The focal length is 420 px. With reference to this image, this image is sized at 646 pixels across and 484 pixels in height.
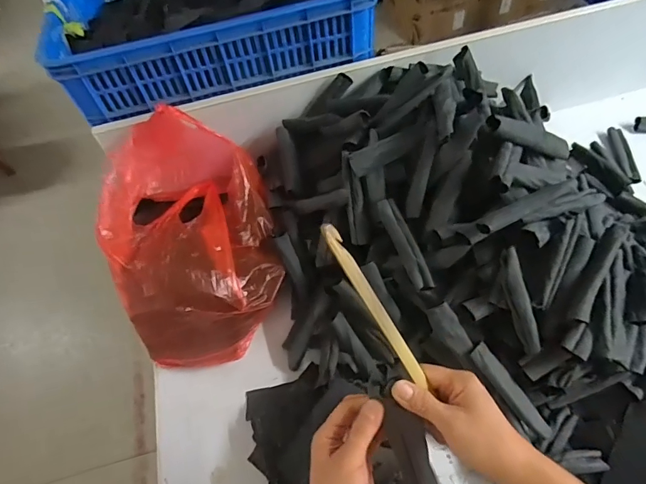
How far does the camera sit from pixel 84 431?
4.910 ft

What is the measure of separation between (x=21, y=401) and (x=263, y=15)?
72.34 inches

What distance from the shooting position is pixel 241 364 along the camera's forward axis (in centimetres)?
75.1

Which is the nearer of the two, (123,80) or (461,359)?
(461,359)

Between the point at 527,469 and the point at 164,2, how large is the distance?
895 mm

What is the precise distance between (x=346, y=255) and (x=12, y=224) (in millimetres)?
2133

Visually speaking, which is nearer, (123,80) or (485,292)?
(485,292)

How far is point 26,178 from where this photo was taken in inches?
91.68

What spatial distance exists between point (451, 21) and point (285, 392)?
7.972ft

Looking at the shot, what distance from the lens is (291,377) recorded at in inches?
28.71

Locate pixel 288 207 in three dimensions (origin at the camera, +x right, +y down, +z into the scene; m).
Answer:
(-0.061, -0.061, 0.746)

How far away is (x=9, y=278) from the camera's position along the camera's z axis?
1866mm

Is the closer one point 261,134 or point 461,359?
point 461,359

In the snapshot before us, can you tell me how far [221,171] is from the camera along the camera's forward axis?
0.882m

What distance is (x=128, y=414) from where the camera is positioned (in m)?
1.503

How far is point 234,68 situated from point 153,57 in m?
0.140

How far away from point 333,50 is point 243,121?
229mm

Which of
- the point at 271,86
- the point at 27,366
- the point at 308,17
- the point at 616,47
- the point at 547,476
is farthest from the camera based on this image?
the point at 27,366

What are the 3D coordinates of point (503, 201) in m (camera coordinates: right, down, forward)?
(0.268, -0.060, 0.622)

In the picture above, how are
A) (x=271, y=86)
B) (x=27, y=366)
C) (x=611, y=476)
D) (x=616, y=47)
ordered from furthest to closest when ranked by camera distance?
1. (x=27, y=366)
2. (x=616, y=47)
3. (x=271, y=86)
4. (x=611, y=476)

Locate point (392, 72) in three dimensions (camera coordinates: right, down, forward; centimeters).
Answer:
(13.3, -32.2, 79.7)

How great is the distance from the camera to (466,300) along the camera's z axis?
0.633 metres

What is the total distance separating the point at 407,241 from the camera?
0.647 meters
